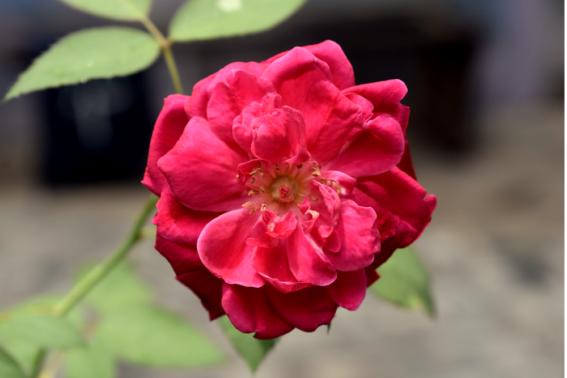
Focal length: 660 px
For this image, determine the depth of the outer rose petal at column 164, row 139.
About 150 millimetres.
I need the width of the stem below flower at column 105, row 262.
About 4 millimetres.
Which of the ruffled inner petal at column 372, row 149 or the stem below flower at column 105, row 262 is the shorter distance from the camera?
The ruffled inner petal.
